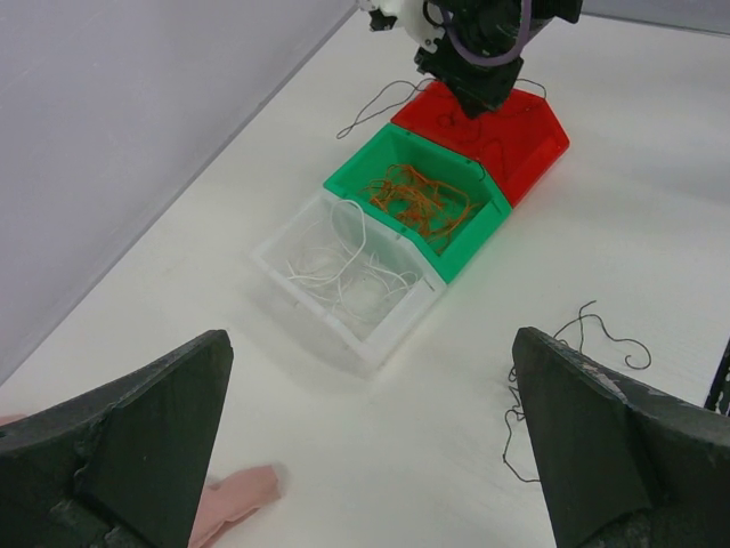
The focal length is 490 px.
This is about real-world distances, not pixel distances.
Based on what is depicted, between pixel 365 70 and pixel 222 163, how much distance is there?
273 millimetres

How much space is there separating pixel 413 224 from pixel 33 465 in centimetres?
54.8

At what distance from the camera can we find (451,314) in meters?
0.539

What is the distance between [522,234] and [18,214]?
0.601m

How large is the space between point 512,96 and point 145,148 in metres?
0.500

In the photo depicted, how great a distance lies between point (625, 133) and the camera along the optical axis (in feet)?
2.003

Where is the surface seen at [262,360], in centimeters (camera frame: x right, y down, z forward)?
(-11.6, 9.8, 56.5)

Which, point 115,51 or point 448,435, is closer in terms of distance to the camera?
point 448,435

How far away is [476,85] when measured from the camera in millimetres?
469

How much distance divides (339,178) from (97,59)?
0.335 m

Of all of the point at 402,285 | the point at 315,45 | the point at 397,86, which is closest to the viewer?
the point at 402,285

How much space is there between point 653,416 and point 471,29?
0.413 meters

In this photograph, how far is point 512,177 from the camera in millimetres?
561

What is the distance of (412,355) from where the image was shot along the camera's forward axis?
52.5 centimetres

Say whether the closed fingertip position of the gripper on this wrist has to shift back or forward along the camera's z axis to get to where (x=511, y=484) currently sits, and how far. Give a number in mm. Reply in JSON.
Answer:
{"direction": "forward", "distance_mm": 291}

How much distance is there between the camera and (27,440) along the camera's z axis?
7.1 centimetres

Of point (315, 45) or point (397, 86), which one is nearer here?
point (397, 86)

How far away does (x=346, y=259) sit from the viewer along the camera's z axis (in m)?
0.593

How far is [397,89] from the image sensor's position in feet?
2.460

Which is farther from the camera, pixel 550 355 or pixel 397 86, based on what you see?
pixel 397 86

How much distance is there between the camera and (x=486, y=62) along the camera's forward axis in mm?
434

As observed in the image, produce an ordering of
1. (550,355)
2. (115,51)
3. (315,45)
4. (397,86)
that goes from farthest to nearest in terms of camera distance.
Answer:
(315,45) > (397,86) > (115,51) > (550,355)

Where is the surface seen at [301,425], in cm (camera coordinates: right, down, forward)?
(-6.6, 15.8, 51.5)

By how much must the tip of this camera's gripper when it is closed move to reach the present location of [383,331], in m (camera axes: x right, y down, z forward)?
(0.018, 0.040, 0.358)

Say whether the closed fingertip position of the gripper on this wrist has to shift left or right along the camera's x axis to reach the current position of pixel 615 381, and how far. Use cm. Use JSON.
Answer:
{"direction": "right", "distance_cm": 4.9}

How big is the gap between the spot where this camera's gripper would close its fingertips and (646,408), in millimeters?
81

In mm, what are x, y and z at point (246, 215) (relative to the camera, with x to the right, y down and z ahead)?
(-164, -82, 689)
